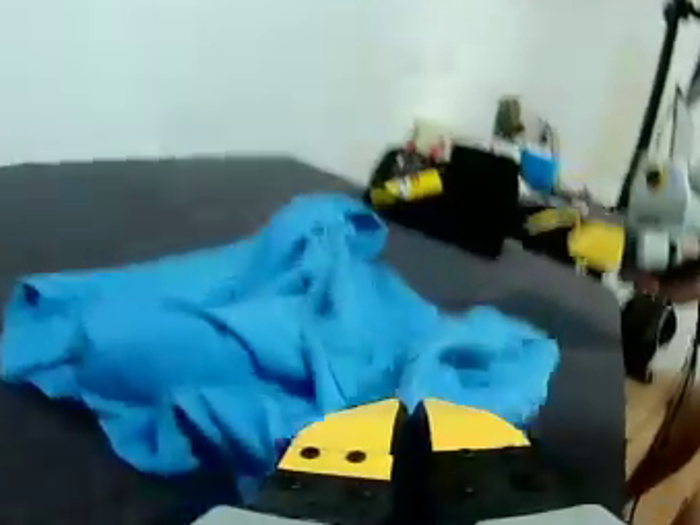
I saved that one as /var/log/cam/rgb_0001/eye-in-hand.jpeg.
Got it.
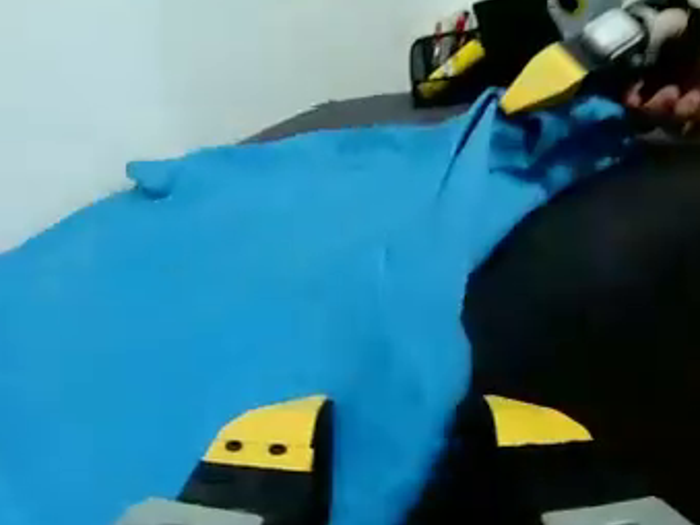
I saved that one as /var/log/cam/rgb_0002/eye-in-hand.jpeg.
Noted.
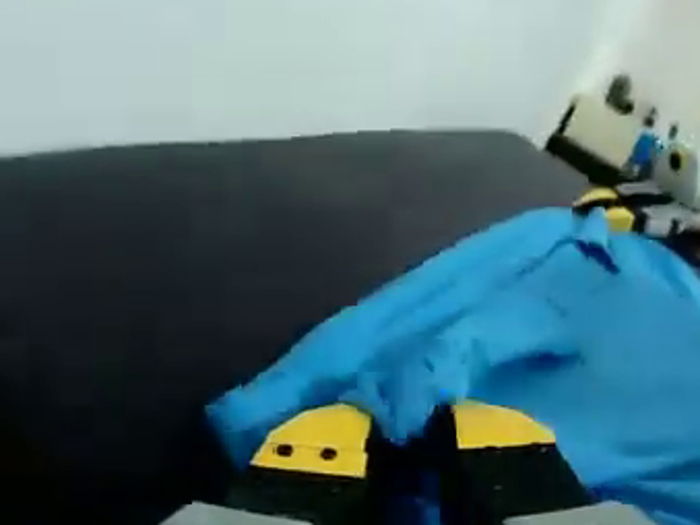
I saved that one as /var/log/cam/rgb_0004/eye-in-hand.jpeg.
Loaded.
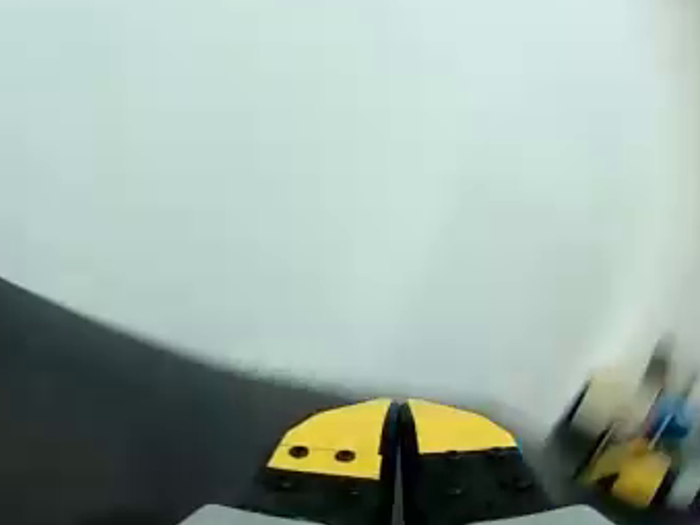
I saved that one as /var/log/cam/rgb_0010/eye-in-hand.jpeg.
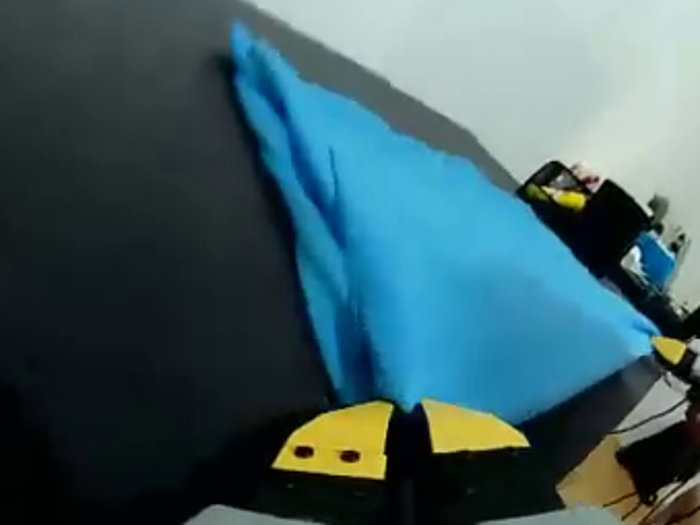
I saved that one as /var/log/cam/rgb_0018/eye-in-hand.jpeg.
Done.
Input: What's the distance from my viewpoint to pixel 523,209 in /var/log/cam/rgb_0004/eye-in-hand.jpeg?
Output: About 38.6 cm.
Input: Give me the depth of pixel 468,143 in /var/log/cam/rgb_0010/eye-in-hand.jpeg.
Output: About 54.9 cm.
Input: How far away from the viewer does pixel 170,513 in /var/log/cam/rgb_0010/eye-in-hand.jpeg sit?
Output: About 20.6 cm.
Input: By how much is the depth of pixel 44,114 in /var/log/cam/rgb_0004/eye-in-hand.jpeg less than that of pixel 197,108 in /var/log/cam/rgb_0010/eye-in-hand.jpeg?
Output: 18.9 cm.
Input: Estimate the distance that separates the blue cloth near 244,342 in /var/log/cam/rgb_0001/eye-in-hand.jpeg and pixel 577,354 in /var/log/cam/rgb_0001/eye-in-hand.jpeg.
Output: About 32.5 cm.
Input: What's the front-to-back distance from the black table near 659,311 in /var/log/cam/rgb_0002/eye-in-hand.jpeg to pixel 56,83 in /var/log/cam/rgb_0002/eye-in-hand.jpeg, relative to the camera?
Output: About 31.2 cm.
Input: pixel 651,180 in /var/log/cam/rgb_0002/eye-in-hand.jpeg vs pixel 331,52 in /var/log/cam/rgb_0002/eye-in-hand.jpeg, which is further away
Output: Pixel 331,52 in /var/log/cam/rgb_0002/eye-in-hand.jpeg.
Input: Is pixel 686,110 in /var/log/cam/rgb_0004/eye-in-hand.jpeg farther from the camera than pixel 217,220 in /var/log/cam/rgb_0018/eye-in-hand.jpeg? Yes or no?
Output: Yes.
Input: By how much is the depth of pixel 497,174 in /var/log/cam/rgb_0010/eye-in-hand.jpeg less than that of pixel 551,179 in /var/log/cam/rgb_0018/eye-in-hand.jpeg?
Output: 17.6 cm.
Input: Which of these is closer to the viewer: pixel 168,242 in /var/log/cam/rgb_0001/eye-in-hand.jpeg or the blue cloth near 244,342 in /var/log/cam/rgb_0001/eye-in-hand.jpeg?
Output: The blue cloth near 244,342 in /var/log/cam/rgb_0001/eye-in-hand.jpeg.
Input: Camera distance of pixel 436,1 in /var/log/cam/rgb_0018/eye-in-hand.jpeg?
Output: About 69.2 cm.
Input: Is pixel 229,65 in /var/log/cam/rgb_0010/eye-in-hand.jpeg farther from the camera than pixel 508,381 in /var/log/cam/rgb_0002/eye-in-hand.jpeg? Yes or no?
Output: Yes.
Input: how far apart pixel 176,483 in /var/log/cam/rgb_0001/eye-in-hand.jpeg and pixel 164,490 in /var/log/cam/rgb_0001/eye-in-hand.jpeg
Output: About 0.8 cm.
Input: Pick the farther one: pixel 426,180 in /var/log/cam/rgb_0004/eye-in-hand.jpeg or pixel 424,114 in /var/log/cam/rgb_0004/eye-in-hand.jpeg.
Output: Pixel 424,114 in /var/log/cam/rgb_0004/eye-in-hand.jpeg.
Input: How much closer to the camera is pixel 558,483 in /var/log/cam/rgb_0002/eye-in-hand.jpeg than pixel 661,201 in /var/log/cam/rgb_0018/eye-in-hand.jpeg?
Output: 182.2 cm.
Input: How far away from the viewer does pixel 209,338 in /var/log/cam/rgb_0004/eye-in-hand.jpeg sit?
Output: About 14.5 cm.
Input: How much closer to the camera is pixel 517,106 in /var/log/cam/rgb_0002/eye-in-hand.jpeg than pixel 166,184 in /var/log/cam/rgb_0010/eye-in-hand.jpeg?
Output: 18.5 cm.
